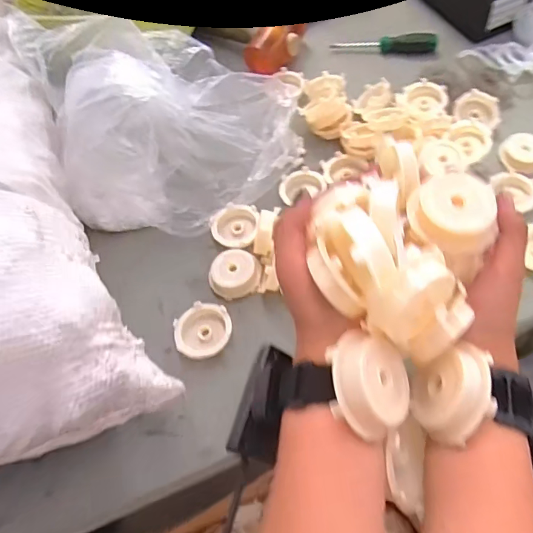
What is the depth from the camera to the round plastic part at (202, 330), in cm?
49.5
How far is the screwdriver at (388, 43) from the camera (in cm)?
70.7
